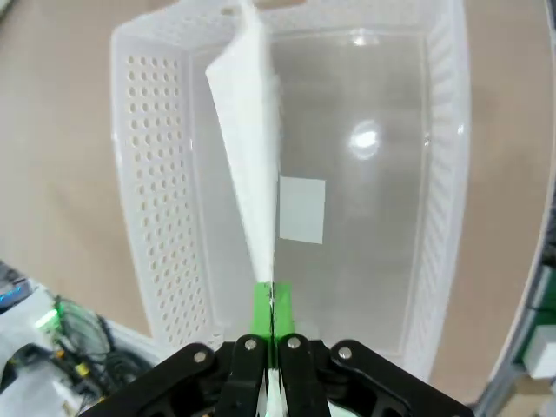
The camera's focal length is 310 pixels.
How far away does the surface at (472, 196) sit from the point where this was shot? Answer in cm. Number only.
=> 19.2
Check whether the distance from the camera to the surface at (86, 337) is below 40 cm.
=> no
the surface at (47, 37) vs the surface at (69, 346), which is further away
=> surface at (69, 346)
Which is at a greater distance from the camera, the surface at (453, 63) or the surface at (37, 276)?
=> surface at (37, 276)
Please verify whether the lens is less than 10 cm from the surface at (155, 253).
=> no
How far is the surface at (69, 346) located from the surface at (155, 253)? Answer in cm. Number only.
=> 76.5
